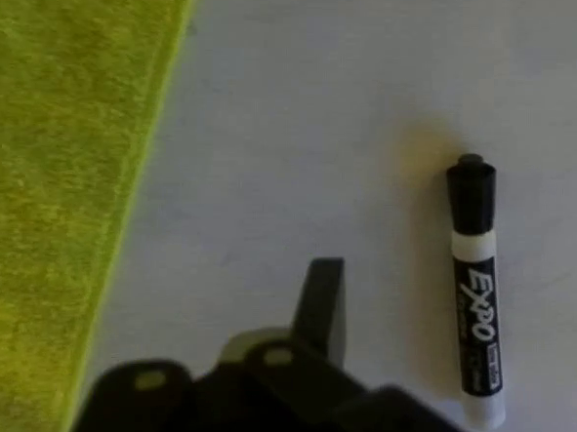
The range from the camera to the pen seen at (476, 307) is 28.3 cm.
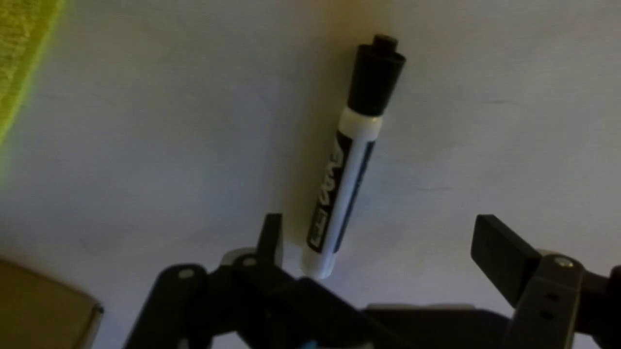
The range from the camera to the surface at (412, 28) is 13.9 cm.
